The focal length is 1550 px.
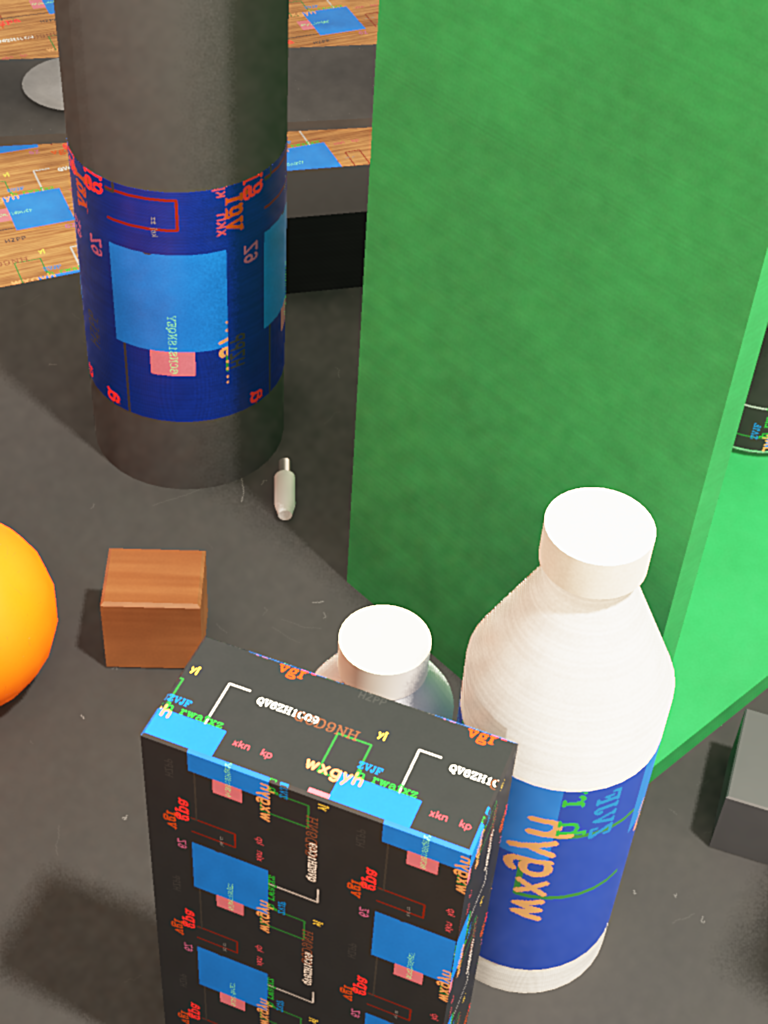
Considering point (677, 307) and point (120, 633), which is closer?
point (677, 307)

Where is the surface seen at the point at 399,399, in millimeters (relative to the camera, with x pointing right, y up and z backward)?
(6, 41, -572)

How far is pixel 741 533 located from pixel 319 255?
0.26 meters

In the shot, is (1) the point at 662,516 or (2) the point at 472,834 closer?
(2) the point at 472,834

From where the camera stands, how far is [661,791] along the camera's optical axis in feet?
1.94

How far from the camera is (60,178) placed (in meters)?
2.44

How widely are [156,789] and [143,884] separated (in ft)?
0.54

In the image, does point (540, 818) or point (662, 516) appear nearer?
point (540, 818)

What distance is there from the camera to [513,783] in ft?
1.49

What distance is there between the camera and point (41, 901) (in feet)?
1.78

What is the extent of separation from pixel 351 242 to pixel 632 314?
35.9 centimetres

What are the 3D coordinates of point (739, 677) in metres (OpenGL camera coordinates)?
(0.143, -0.066, -0.622)

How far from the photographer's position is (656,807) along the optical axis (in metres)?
0.59

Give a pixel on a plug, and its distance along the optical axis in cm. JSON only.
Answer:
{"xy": [284, 490], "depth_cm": 68.9}

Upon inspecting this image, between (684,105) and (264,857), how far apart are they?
0.740 ft

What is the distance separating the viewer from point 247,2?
1.812ft

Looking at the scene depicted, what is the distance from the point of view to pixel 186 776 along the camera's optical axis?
0.39 m

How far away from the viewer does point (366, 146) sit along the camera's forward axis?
100.69 inches
